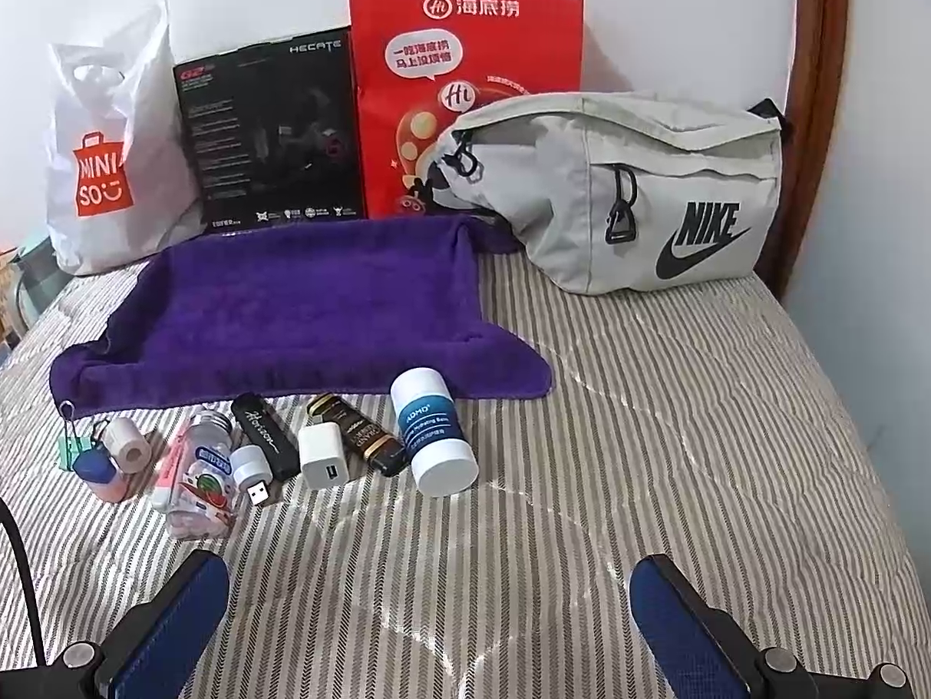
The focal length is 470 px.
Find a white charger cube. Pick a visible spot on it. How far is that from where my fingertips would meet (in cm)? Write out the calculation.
Where the fingertips would meet: pixel (434, 547), depth ≈ 12.9 cm
White charger cube: pixel (320, 442), depth ≈ 26.9 cm
Ahead = object depth - fingertip depth = 26.9 - 12.9 = 14.0 cm
Right of the fingertips ≈ -6.5 cm
Down from the fingertips ≈ -2.2 cm
Straight-line distance = √(ahead² + right² + down²) = √(14.0² + (-6.5)² + (-2.2)²) = 15.6 cm
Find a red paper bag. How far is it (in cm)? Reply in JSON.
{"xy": [440, 54], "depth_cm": 35.1}
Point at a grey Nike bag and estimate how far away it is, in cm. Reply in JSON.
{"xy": [644, 192], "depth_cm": 33.0}
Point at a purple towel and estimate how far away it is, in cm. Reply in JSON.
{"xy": [333, 306], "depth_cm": 39.7}
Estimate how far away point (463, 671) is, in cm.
20.3
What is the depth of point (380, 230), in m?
0.440
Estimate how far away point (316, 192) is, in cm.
49.2
